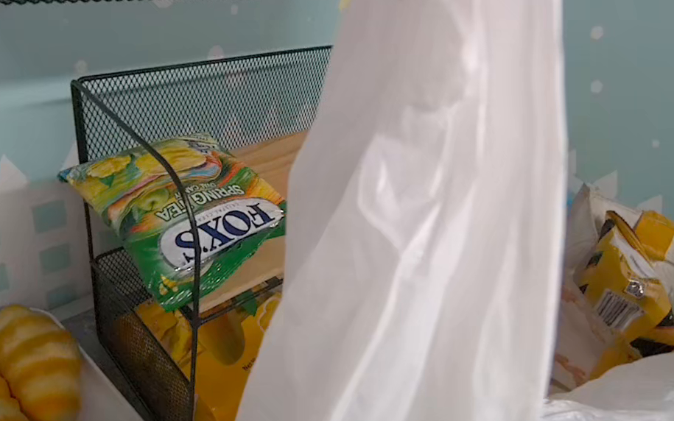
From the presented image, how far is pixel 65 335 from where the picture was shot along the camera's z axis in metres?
0.431

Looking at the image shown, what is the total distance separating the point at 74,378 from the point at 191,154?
209 mm

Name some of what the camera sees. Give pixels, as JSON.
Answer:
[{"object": "black mesh rack", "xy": [213, 97]}]

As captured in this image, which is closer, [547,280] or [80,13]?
[547,280]

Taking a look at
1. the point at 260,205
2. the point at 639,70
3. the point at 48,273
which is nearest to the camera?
the point at 260,205

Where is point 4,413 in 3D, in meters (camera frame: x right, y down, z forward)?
(-0.252, 0.144, 0.356)

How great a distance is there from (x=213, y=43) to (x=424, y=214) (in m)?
0.487

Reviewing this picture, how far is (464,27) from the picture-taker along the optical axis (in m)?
0.075

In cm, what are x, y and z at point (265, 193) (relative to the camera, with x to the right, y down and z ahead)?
(-5.6, -1.2, 38.3)

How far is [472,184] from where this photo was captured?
0.257 ft

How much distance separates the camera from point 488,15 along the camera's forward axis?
2.96 inches

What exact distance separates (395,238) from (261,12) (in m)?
0.514

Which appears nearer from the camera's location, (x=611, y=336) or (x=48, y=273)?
(x=611, y=336)

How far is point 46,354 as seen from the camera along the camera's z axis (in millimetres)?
405

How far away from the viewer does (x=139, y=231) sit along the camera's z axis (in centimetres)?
32.0

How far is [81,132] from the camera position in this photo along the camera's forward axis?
0.365m

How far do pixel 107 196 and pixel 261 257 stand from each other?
115 millimetres

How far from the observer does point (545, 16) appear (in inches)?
2.96
